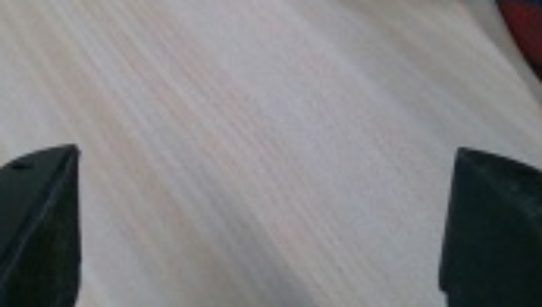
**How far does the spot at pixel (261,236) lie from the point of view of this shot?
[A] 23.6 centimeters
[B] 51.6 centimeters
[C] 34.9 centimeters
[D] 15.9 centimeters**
D

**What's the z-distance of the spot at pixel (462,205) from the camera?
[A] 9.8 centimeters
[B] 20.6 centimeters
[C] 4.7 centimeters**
A

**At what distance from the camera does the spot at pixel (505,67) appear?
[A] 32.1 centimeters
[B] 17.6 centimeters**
B

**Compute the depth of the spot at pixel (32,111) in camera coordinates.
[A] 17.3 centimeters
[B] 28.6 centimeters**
A

